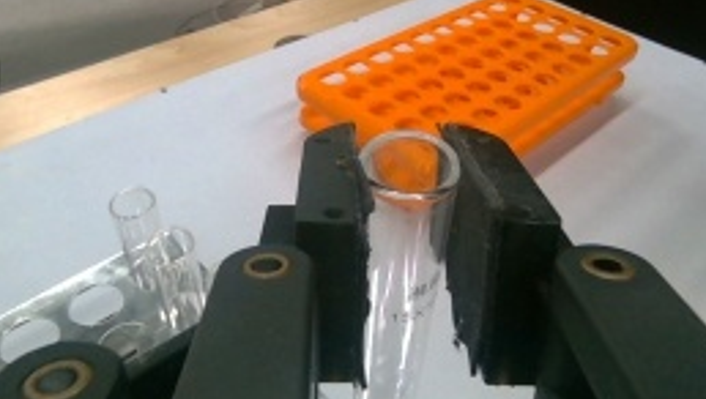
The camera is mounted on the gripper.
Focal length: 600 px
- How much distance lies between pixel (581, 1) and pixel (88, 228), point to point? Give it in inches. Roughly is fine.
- 45 inches.
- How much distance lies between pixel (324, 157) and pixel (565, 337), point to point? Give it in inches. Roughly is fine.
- 2 inches.
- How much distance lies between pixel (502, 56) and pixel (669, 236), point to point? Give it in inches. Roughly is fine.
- 6 inches.
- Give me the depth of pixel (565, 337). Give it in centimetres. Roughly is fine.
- 8 centimetres.
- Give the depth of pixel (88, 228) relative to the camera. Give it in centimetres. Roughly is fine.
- 33 centimetres.
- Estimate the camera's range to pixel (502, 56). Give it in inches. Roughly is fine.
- 16 inches.
